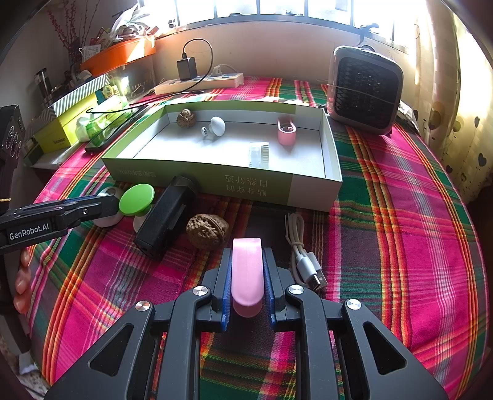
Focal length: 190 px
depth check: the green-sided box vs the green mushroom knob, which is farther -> the green-sided box
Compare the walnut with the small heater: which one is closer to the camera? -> the walnut
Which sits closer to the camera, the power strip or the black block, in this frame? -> the black block
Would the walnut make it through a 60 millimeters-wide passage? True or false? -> true
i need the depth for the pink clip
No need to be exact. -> 102 millimeters
